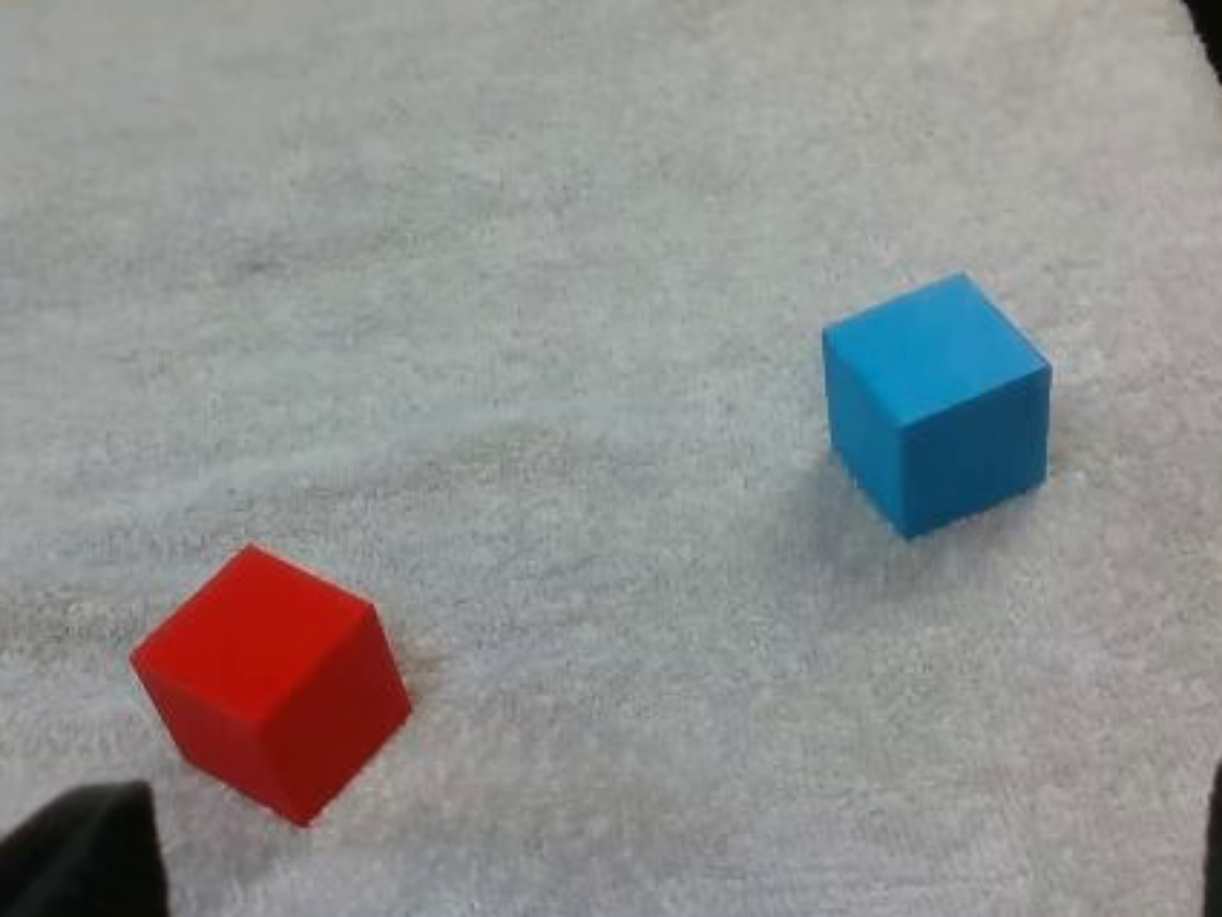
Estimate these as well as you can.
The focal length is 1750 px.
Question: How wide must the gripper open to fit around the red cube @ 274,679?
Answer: About 51 mm.

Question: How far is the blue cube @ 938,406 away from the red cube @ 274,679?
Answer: It's about 152 mm.

